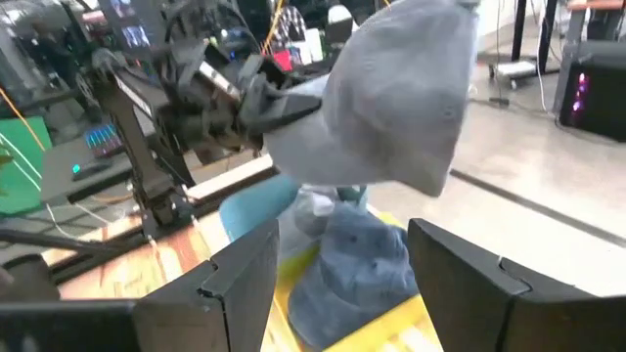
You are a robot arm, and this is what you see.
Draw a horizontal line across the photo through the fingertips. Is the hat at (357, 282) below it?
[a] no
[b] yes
b
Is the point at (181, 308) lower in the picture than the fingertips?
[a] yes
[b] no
a
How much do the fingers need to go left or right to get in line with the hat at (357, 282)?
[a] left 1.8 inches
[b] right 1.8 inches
b
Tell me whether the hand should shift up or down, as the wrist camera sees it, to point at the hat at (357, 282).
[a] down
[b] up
a
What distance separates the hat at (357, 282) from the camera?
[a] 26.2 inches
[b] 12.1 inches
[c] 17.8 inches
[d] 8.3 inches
c
